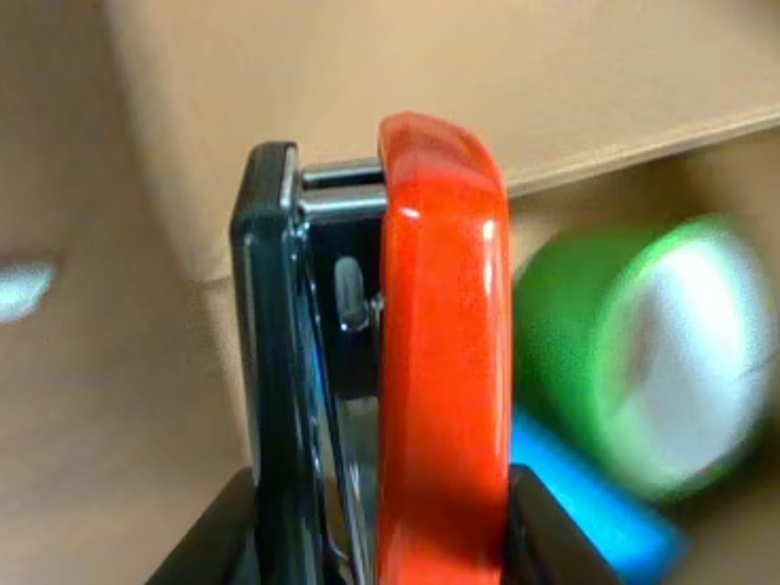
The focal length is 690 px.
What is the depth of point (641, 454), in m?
0.218
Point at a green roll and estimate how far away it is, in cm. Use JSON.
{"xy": [641, 304], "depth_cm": 21.6}
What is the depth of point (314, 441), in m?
0.075
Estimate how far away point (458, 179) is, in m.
0.073
